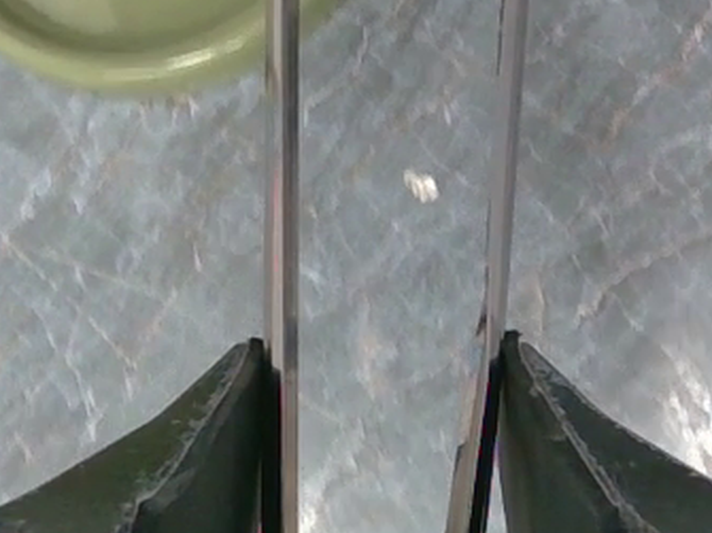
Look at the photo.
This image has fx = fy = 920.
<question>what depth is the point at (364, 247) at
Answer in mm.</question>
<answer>266 millimeters</answer>
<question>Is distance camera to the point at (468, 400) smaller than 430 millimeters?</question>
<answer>yes</answer>
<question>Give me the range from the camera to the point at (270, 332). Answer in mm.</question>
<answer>272 millimeters</answer>
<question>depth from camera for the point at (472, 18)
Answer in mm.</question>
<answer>258 millimeters</answer>
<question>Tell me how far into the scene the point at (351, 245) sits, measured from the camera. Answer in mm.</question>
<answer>267 millimeters</answer>
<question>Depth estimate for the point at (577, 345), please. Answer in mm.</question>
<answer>249 millimeters</answer>
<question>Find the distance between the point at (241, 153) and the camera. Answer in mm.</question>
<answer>276 millimeters</answer>
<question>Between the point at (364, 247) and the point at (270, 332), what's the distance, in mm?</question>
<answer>38 millimeters</answer>
